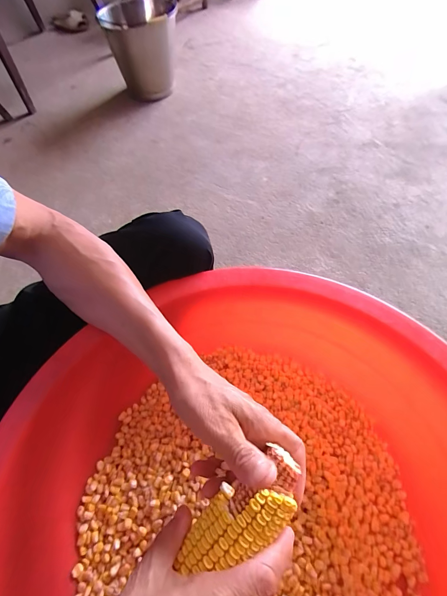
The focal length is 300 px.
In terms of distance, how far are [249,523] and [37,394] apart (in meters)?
0.24

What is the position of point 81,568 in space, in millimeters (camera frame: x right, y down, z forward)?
(-159, 301, 318)

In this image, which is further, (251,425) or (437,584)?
(437,584)

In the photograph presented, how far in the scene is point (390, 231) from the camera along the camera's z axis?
3.239 feet

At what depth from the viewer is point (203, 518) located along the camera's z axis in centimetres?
22.6

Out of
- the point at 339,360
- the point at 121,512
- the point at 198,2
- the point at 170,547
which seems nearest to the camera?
the point at 170,547

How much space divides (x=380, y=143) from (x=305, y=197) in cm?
43.3

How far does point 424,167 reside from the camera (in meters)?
1.13

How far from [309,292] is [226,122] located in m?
1.14

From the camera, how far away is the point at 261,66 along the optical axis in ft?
4.75

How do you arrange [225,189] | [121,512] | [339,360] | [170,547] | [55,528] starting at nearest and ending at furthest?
1. [170,547]
2. [55,528]
3. [121,512]
4. [339,360]
5. [225,189]

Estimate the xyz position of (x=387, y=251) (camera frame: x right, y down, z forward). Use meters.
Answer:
(0.512, -0.143, 0.948)

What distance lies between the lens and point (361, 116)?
1291mm

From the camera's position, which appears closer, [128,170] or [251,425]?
[251,425]

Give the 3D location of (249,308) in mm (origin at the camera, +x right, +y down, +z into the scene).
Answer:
(35, 15, 406)

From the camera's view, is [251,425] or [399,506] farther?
[399,506]

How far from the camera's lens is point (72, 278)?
30.2 cm

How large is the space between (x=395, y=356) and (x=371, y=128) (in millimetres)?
1261

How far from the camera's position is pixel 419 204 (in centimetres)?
104.8

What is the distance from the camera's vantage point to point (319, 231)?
1.00 metres

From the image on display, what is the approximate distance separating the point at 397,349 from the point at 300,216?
760mm

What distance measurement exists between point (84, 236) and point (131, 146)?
1025 millimetres

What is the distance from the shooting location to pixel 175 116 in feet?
3.94
